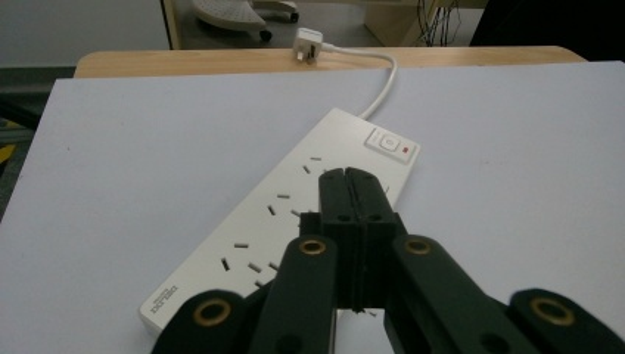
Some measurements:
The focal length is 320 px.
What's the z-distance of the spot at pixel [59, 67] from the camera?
1200 millimeters.
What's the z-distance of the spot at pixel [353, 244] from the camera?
80 millimeters.
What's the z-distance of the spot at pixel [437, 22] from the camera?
1523 millimeters.
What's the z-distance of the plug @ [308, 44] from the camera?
411 millimeters.
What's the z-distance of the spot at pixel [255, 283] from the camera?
170 millimeters.
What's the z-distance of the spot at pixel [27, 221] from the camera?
201 millimeters.
